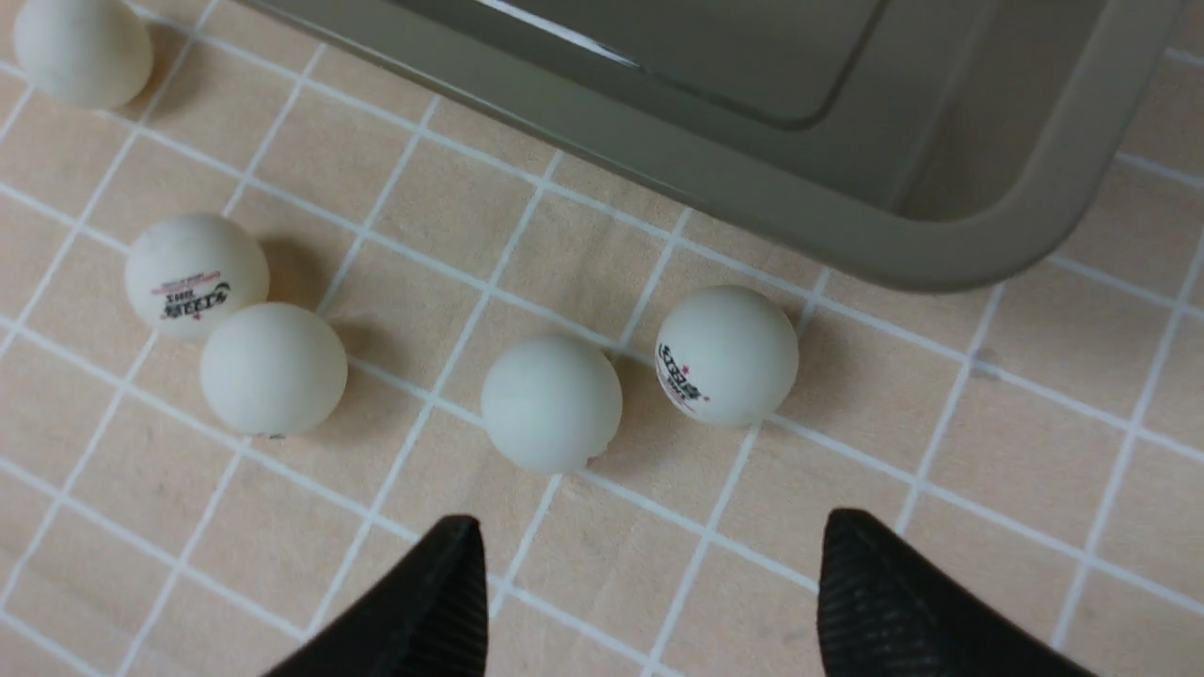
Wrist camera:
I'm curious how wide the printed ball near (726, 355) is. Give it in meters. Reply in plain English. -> Best guess: 0.039 m.
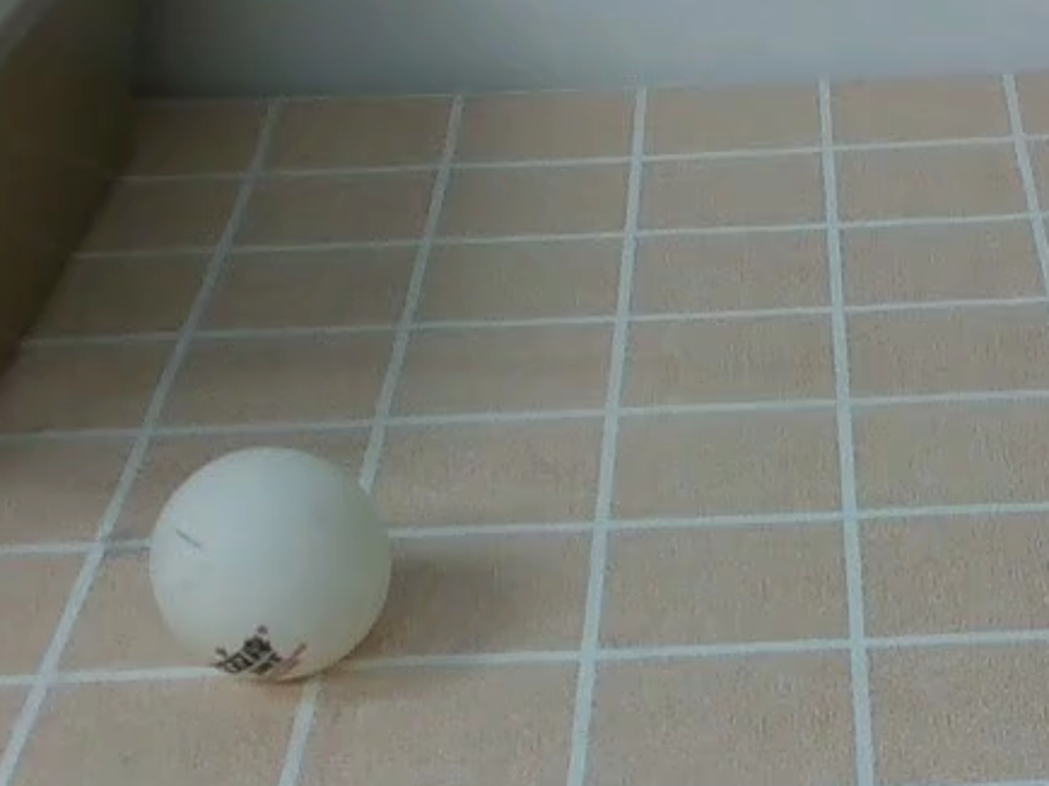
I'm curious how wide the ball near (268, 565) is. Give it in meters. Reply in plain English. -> Best guess: 0.040 m.
